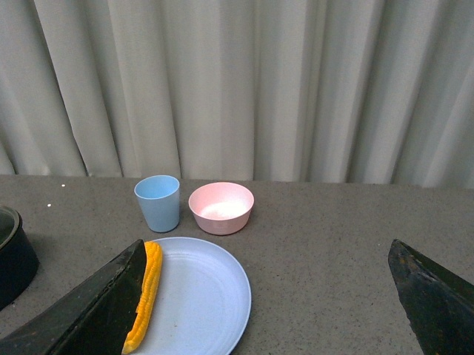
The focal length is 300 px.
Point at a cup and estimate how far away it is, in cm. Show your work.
Location: (157, 191)
Opposite edges: (157, 175), (157, 231)
Span in pixels = 231 - 175 = 56 px
Actual span: about 10.2 cm
Distance = focal length * actual span / span in pixels = 300 * 10.2 / 56 = 54.6 cm
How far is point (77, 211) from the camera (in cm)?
59.2
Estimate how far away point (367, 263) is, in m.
0.460
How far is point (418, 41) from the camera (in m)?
0.519
